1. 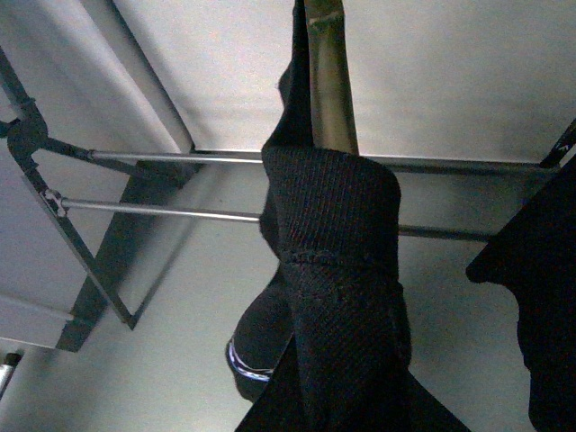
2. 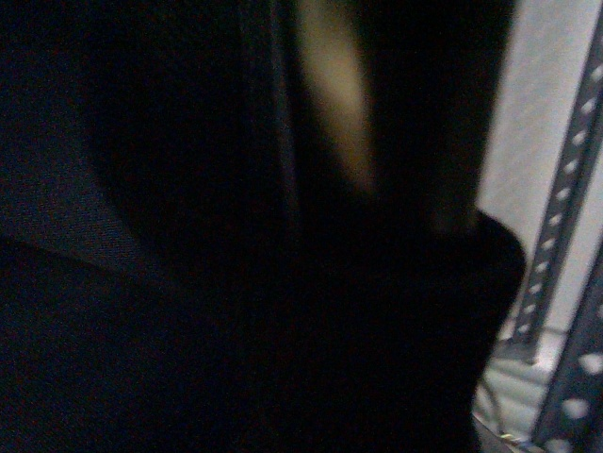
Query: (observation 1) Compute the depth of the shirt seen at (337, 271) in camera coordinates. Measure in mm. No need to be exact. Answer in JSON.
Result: {"result_mm": 65}
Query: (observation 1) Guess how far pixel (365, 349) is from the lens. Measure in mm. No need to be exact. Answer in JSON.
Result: {"result_mm": 64}
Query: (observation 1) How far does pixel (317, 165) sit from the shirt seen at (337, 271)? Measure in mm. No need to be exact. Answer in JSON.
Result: {"result_mm": 21}
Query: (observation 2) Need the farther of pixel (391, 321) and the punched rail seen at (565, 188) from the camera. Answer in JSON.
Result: {"result": "punched rail seen at (565, 188)"}
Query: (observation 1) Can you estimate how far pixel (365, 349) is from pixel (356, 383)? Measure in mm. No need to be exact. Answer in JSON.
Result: {"result_mm": 6}
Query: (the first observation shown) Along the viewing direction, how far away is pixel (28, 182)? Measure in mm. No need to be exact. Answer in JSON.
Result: {"result_mm": 887}
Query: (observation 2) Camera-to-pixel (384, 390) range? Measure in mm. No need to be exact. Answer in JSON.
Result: {"result_mm": 73}
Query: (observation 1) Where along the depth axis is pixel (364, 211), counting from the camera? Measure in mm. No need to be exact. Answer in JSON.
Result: {"result_mm": 68}
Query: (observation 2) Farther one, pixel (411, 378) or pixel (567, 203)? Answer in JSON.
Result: {"result": "pixel (567, 203)"}
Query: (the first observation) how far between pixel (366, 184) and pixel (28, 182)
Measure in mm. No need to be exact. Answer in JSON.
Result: {"result_mm": 1057}
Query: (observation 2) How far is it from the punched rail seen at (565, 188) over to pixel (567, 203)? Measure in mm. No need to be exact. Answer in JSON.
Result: {"result_mm": 30}
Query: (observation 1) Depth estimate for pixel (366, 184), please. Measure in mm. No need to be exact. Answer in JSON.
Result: {"result_mm": 69}
